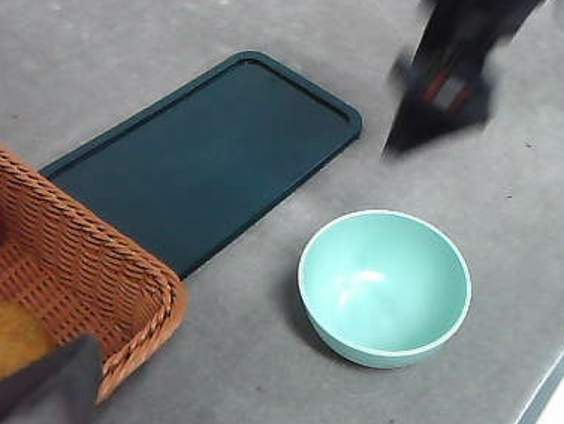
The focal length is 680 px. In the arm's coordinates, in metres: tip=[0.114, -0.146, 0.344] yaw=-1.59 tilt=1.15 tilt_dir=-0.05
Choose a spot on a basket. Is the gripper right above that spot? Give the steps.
Basket: at (92, 277)
Spot straight below the gripper: below the image
Gap right in the image: about -0.171 m
Gap up in the image: about 0.228 m
Image right, in the arm's axes = (cos(yaw), sin(yaw)) = (cos(-1.59), sin(-1.59)) = (-0.019, -1.000)
Image up, in the arm's axes = (-sin(yaw), cos(yaw)) = (1.000, -0.019)
Move = gap right * image right + gap up * image up = -0.171 * (-0.019, -1.000) + 0.228 * (1.000, -0.019) = (0.231, 0.167) m
Target = tip + move = (0.114, -0.146) + (0.231, 0.167) = (0.345, 0.021) m
Length of the move = sqrt(0.231^2 + 0.167^2) = 0.285 m
Lined up (within 0.02 m)? 0.285 >= 0.02, so no
